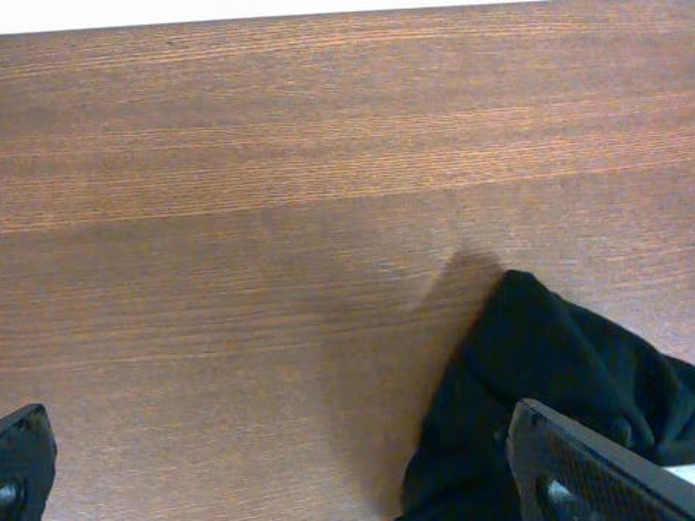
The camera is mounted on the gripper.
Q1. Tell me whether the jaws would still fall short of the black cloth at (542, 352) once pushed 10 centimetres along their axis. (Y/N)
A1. Y

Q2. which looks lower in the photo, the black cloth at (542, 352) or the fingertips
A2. the fingertips

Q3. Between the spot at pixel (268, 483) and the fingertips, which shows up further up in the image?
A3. the fingertips

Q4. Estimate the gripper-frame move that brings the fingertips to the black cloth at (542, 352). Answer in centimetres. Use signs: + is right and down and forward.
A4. (17.0, 11.8, 18.1)

